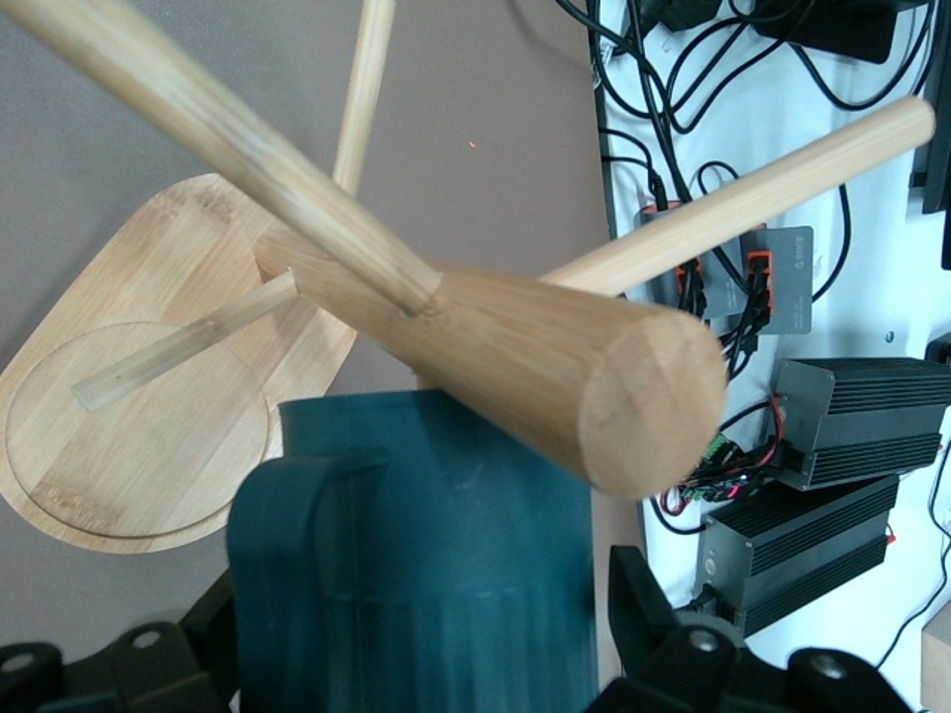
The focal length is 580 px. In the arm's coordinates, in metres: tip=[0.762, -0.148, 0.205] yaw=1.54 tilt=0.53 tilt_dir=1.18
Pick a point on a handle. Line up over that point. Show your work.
Handle: pixel (104, 36)
Spot straight below the gripper: (295, 393)
Gap right in the picture ≈ -0.060 m
Gap up in the picture ≈ 0.125 m
Picture right, in the arm's axes = (cos(yaw), sin(yaw)) = (cos(1.54), sin(1.54)) = (0.031, 1.000)
Picture up, in the arm's axes = (-sin(yaw), cos(yaw)) = (-1.000, 0.031)
Move = gap right × picture right + gap up × picture up = -0.060 × (0.031, 1.000) + 0.125 × (-1.000, 0.031) = (-0.127, -0.056) m
Goal = tip + move = (0.762, -0.148) + (-0.127, -0.056) = (0.635, -0.204) m
Length of the move = √((-0.127)² + (-0.056)²) = 0.139 m
Lined up already (within 0.02 m)? 0.139 ≥ 0.02, so no
